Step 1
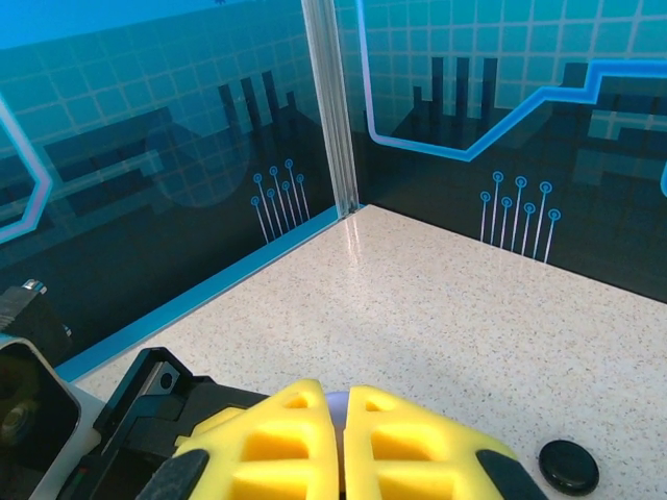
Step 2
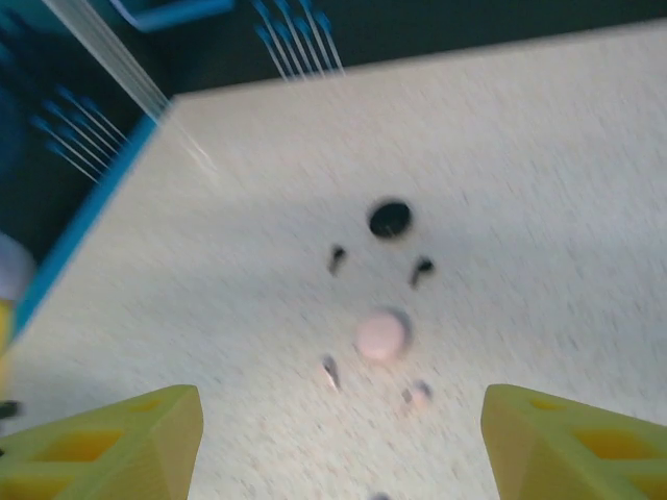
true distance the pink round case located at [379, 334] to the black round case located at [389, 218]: 13 centimeters
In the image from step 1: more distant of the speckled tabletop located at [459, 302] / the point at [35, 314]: the speckled tabletop located at [459, 302]
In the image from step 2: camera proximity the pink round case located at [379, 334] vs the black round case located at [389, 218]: the pink round case
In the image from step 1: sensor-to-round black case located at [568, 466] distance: 37 centimeters
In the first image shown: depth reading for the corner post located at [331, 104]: 80 centimeters
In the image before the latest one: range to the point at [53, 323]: 11 centimeters
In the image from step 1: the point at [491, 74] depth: 57 centimeters
